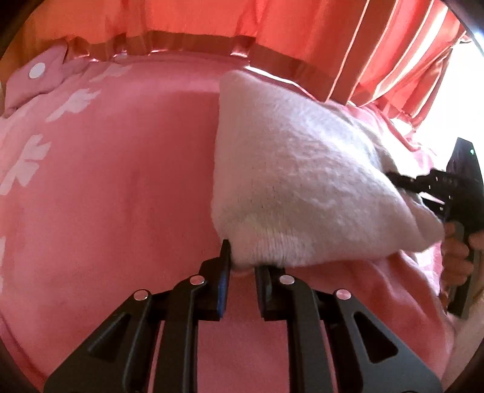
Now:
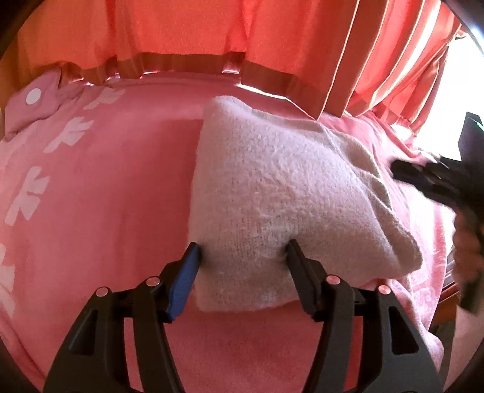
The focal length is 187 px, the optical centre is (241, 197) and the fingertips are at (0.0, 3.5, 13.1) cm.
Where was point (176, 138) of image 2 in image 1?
[189, 110]
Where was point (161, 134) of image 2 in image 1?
[173, 105]
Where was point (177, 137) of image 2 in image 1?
[191, 109]
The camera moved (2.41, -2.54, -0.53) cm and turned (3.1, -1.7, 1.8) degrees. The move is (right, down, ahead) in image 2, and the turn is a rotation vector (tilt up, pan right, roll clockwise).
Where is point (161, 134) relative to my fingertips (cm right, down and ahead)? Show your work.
In image 1: (173, 105)
Lens distortion: large, but it mostly cancels out here
Corrected for the turn = (173, 105) rotated by (-3.1, 1.7, -1.8) degrees = (178, 120)
Parallax in x = 178 - 161 = 17 px
Pixels from centre = 178 - 241 = -63 px
Depth = (focal length * move right - pixels from centre * move ahead) / parallax = (187 * 2.41 - (-63) * (-0.53)) / 17 = (450.67 - 33.39) / 17 = 417.28 / 17 = 24.5 cm
Right of the camera ~ -11.8 cm
Down from the camera ~ -9.4 cm
Offset = (right, down, depth) - fingertips = (-11.8, -9.4, 24.5) - (0.0, 3.5, 13.1) = (-11.8, -12.9, 11.4) cm
Would closing now pinch that exact spot? no
